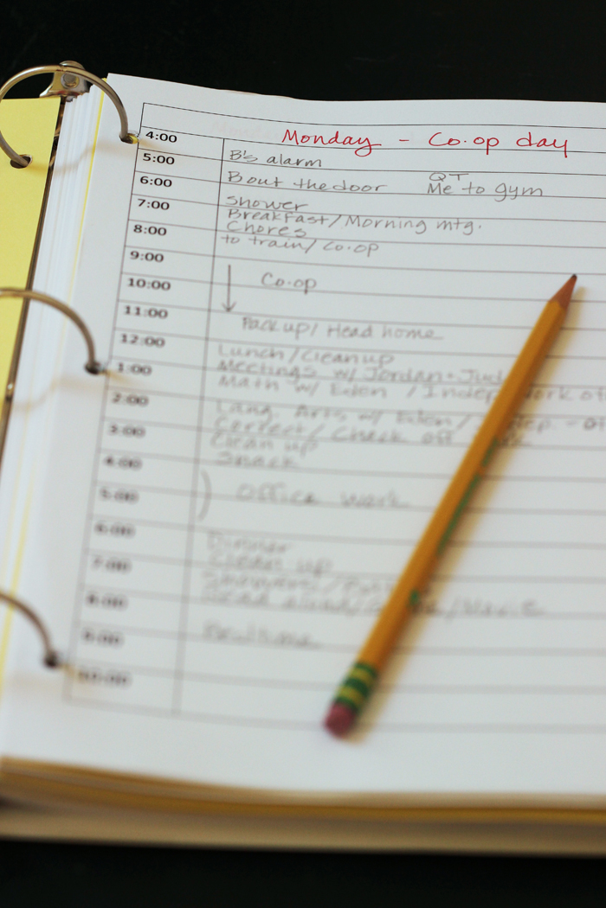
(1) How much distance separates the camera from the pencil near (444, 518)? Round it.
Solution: The pencil near (444, 518) sits about 15 inches away.
